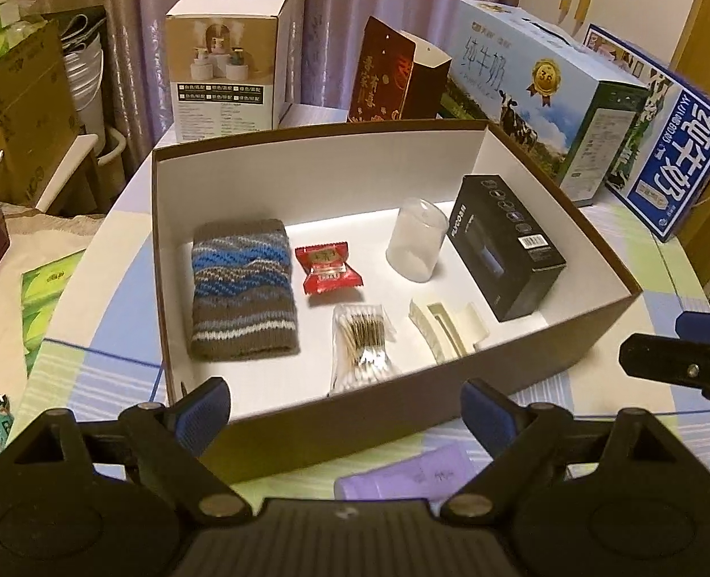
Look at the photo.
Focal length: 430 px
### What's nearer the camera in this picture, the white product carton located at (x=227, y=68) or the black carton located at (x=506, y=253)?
the black carton

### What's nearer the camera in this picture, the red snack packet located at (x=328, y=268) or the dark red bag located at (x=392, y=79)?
the red snack packet

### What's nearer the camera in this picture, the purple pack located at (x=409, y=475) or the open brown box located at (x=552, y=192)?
the purple pack

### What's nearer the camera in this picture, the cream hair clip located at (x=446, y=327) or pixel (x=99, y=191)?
the cream hair clip located at (x=446, y=327)

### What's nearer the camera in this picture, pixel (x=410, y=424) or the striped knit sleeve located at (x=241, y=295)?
pixel (x=410, y=424)

